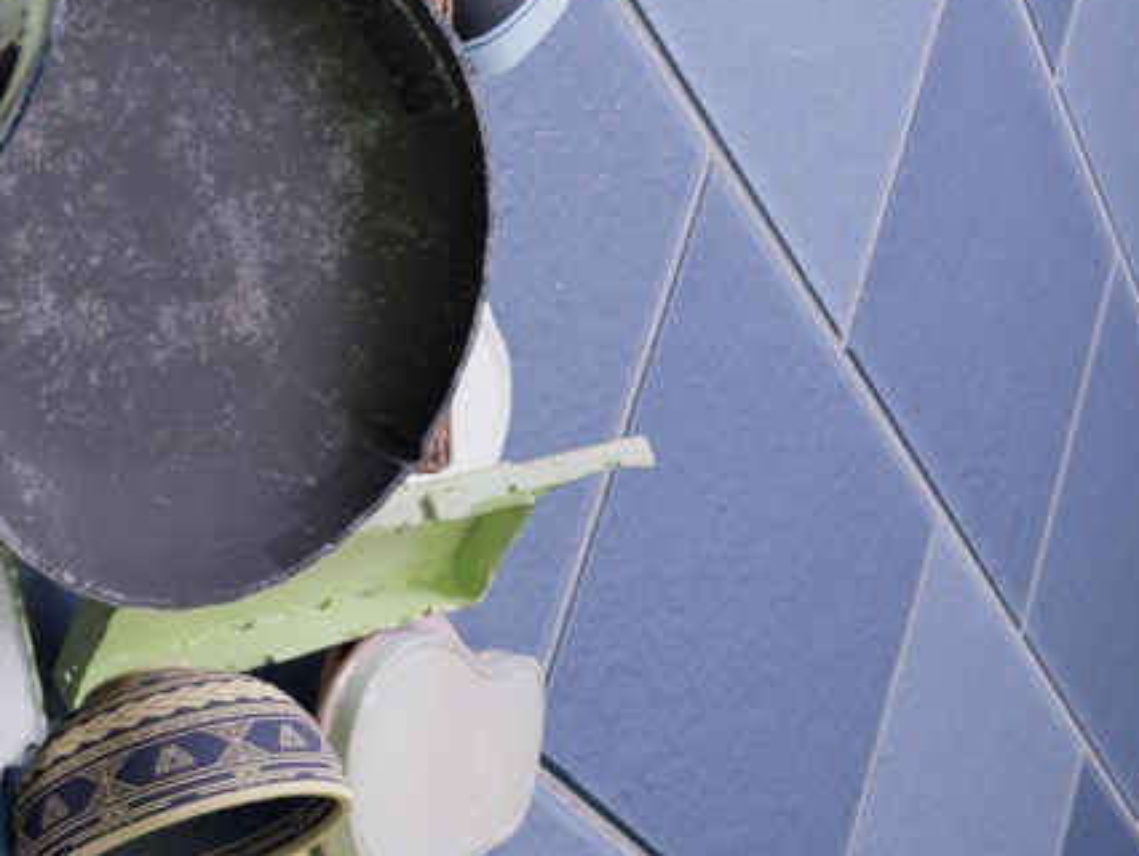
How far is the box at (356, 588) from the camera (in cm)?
85.3
